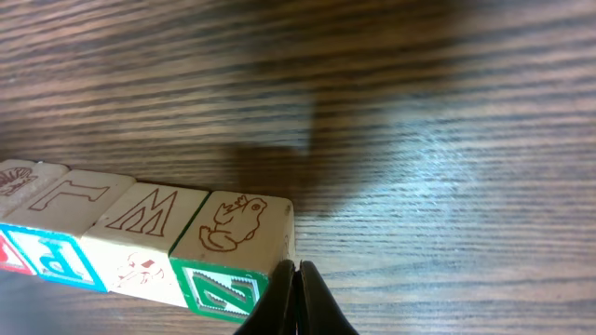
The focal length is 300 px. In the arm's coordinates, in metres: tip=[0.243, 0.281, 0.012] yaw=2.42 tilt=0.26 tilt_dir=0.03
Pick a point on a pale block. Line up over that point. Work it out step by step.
Pale block: pixel (44, 227)
Spot straight below the gripper: (305, 230)
Gap right in the image ≈ -0.079 m
Gap up in the image ≈ 0.013 m
Image right, in the arm's axes = (cos(yaw), sin(yaw)) = (cos(2.42), sin(2.42)) = (-0.751, 0.661)
Image up, in the arm's axes = (-sin(yaw), cos(yaw)) = (-0.661, -0.751)
Move = gap right * image right + gap up * image up = -0.079 * (-0.751, 0.661) + 0.013 * (-0.661, -0.751) = (0.051, -0.062) m
Target = tip + move = (0.243, 0.281) + (0.051, -0.062) = (0.294, 0.219) m
Distance to move = sqrt(0.051^2 + (-0.062)^2) = 0.080 m
Lined up already (within 0.02 m)? 0.080 >= 0.02, so no
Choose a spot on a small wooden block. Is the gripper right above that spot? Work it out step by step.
Small wooden block: pixel (237, 241)
Spot straight below the gripper: (305, 230)
Gap right in the image ≈ -0.018 m
Gap up in the image ≈ 0.014 m, after correcting for the viewing angle (in raw pixels, the point is below the landing spot)
Image right, in the arm's axes = (cos(yaw), sin(yaw)) = (cos(2.42), sin(2.42)) = (-0.751, 0.661)
Image up, in the arm's axes = (-sin(yaw), cos(yaw)) = (-0.661, -0.751)
Move = gap right * image right + gap up * image up = -0.018 * (-0.751, 0.661) + 0.014 * (-0.661, -0.751) = (0.004, -0.022) m
Target = tip + move = (0.243, 0.281) + (0.004, -0.022) = (0.247, 0.259) m
Distance to move = sqrt(0.004^2 + (-0.022)^2) = 0.022 m
Lined up (within 0.02 m)? 0.022 >= 0.02, so no
